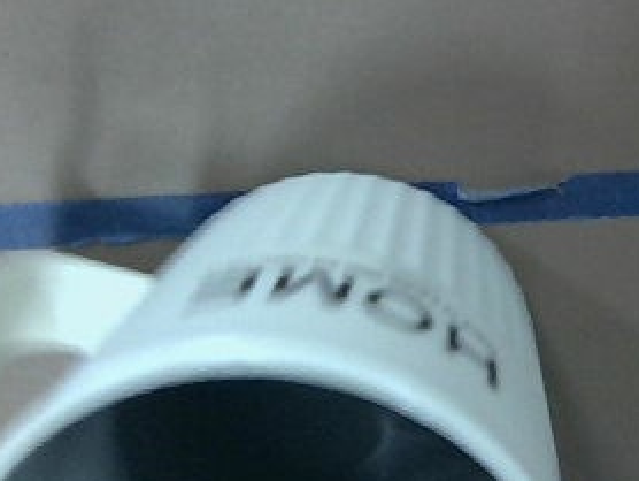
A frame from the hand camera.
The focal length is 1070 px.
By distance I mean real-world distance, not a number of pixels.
The distance separating the spot at (244, 81) and the spot at (614, 339) is roughly 94 millimeters.
The spot at (274, 201) sits 204 millimeters from the camera.
The vector from the spot at (274, 201) to the spot at (637, 178) has a length of 73 millimeters.
In camera coordinates, the spot at (90, 67) has a depth of 219 millimeters.
A string stretched from the spot at (463, 192) to the spot at (90, 67) would measure 78 millimeters.
From the viewpoint of this photo, the spot at (561, 277) is 219 millimeters away.
Looking through the camera, the spot at (614, 339) is about 222 millimeters away.
